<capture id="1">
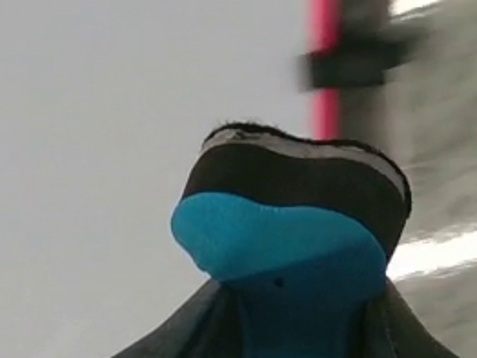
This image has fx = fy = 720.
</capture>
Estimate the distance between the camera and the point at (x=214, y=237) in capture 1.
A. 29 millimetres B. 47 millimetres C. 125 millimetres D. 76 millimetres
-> C
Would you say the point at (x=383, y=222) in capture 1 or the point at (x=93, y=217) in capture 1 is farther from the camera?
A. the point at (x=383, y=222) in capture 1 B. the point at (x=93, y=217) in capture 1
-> B
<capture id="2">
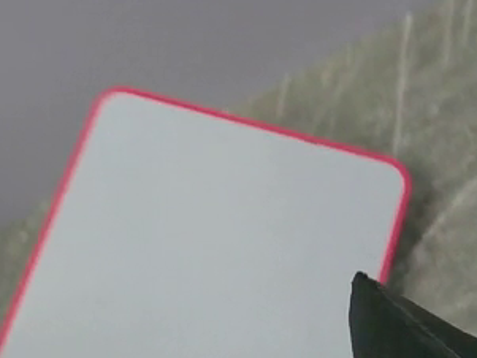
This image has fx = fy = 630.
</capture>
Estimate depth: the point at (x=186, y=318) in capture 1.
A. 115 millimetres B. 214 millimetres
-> A
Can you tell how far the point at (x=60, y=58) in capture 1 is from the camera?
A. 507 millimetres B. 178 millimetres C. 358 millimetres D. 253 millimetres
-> D
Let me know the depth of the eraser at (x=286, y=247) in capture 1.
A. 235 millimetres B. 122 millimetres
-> B
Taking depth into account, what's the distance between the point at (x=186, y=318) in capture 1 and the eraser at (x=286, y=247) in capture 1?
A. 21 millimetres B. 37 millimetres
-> A
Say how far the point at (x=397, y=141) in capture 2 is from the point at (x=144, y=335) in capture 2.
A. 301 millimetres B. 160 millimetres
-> A
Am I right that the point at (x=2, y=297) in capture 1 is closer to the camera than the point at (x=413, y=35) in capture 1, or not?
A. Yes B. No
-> B
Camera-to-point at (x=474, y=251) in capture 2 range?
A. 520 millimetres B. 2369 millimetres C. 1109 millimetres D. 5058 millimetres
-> A
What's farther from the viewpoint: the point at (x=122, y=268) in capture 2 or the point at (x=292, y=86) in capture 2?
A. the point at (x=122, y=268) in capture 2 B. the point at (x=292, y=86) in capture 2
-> B
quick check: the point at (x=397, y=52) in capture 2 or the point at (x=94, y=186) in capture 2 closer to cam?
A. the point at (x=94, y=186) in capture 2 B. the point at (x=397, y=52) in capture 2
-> A
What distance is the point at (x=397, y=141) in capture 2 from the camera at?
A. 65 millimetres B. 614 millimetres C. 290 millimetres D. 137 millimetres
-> B
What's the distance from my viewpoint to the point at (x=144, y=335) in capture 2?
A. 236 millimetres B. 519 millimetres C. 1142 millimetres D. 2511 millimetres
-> B
